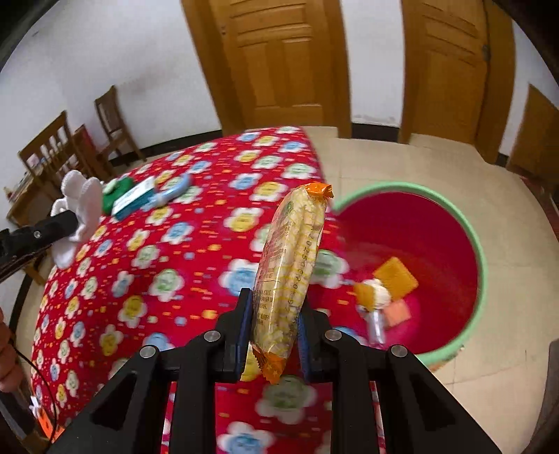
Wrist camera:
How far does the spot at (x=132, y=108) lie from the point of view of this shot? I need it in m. 1.396 metres.
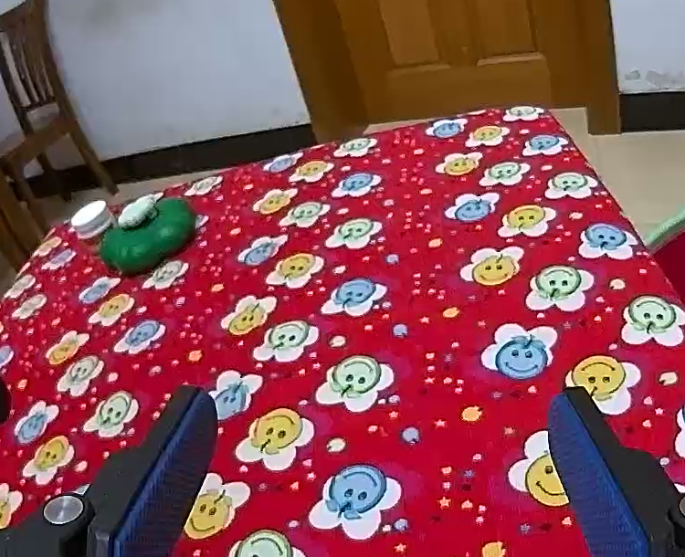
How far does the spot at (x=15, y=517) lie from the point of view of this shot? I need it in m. 0.279 metres.
